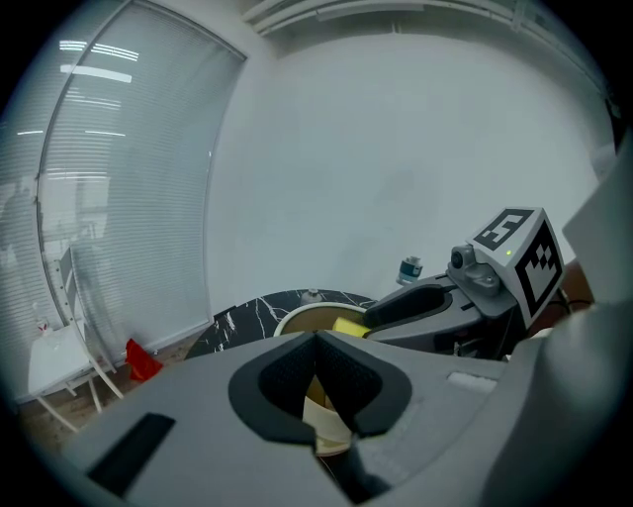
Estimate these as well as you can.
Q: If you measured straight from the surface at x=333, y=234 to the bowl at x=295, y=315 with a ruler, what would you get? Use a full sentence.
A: Going straight from the surface at x=333, y=234 to the bowl at x=295, y=315 covers 62.6 cm.
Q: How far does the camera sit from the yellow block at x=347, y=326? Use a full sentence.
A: The depth of the yellow block at x=347, y=326 is 14.0 cm.
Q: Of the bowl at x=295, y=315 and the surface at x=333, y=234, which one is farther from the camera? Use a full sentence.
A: Between the bowl at x=295, y=315 and the surface at x=333, y=234, the one that lies farther from the camera is the surface at x=333, y=234.
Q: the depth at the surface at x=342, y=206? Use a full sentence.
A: From where the picture was taken, the surface at x=342, y=206 is about 75.4 cm away.
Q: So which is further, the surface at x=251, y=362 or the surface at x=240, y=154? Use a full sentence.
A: Comparing the surface at x=251, y=362 with the surface at x=240, y=154, the object at greater depth is the surface at x=240, y=154.
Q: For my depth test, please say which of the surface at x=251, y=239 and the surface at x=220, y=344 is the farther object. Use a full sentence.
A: Of the surface at x=251, y=239 and the surface at x=220, y=344, the camera is farther from the surface at x=251, y=239.
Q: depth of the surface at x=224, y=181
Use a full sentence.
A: The range from the camera to the surface at x=224, y=181 is 93.0 cm.
